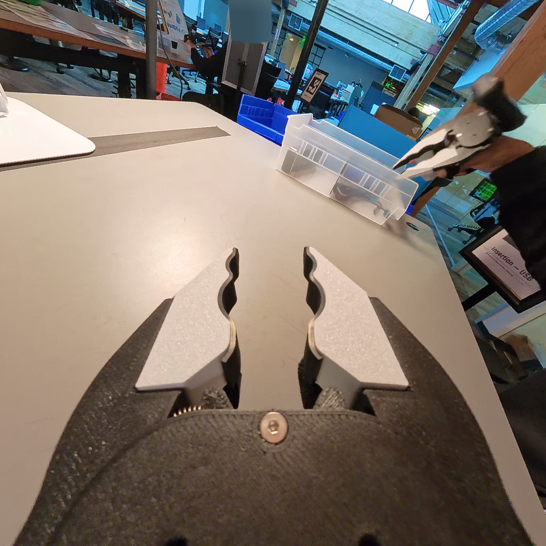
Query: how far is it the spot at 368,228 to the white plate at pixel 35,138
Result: 0.515 m.
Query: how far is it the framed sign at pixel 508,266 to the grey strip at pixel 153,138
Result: 0.875 m.
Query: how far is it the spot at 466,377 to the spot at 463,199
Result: 5.608 m.
